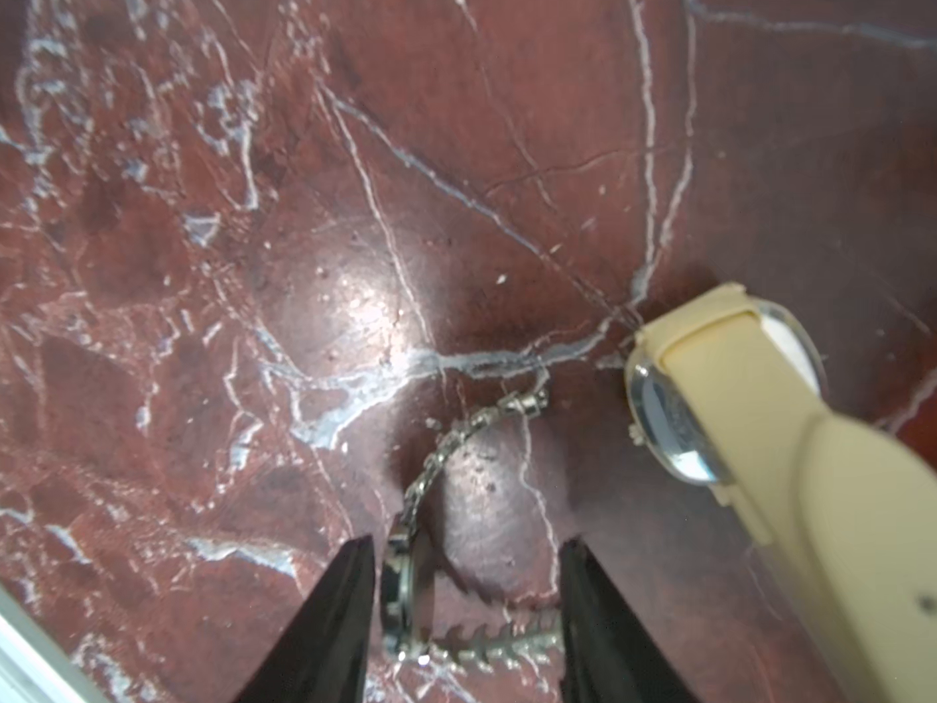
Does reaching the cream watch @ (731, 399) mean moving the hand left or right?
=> Right
